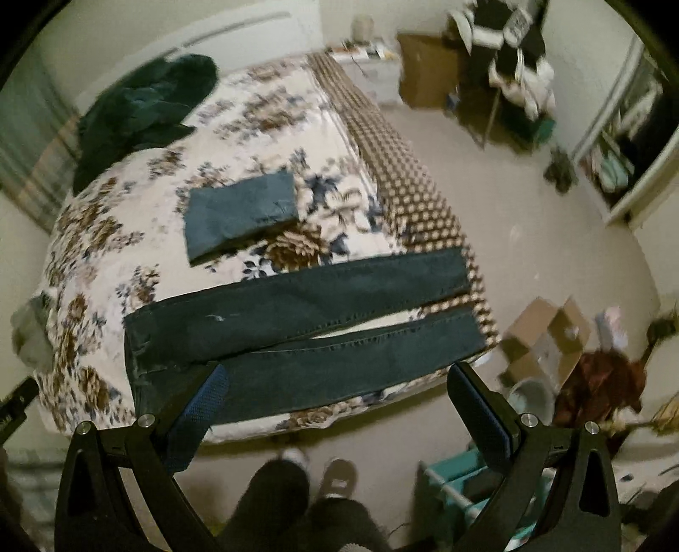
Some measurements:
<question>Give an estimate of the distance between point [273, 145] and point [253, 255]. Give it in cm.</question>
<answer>36.5</answer>
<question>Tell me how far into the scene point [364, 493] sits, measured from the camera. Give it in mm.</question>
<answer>704</answer>
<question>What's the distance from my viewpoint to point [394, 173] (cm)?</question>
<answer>59.1</answer>
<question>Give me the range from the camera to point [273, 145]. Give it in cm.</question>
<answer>64.8</answer>
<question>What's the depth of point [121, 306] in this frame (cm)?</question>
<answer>47.7</answer>
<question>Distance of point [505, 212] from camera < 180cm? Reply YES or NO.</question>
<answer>YES</answer>
